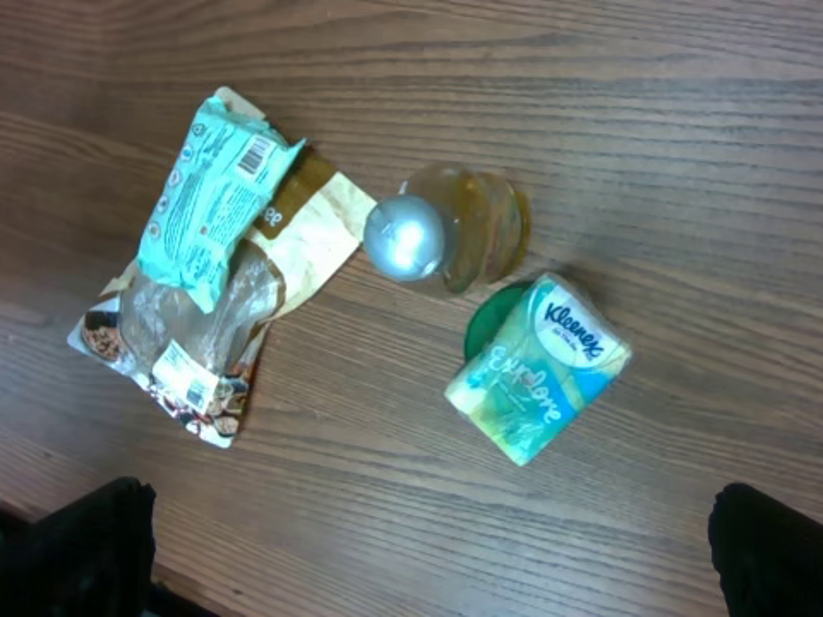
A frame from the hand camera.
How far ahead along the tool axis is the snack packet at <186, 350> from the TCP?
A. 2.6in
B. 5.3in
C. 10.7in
C
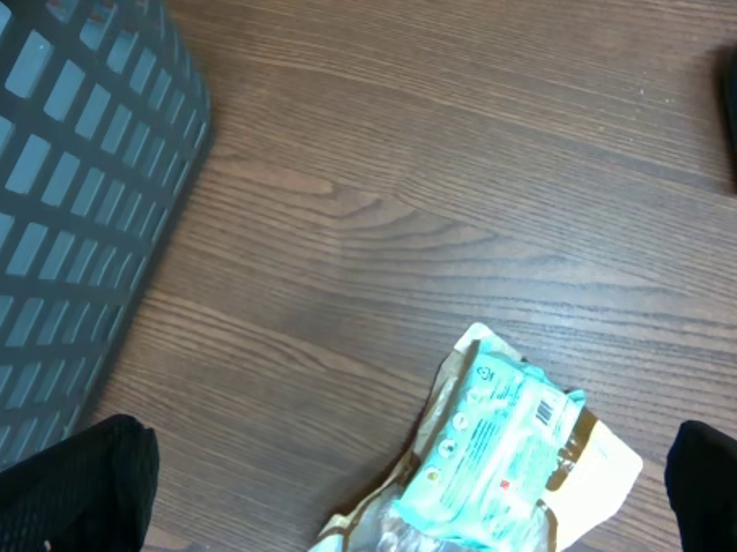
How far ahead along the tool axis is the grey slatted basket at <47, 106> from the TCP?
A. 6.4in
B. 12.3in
A
